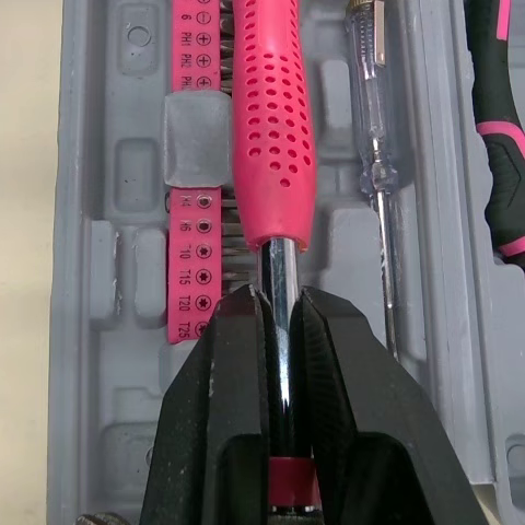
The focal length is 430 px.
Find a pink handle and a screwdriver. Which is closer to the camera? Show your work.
Pink handle: at (275, 144), depth: about 10.3 cm
Screwdriver: at (365, 16), depth: about 13.9 cm
Depths: 10.3 < 13.9
Closer to the camera: pink handle
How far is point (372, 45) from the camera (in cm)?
13.9
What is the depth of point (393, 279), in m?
0.131
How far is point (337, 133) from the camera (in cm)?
13.7
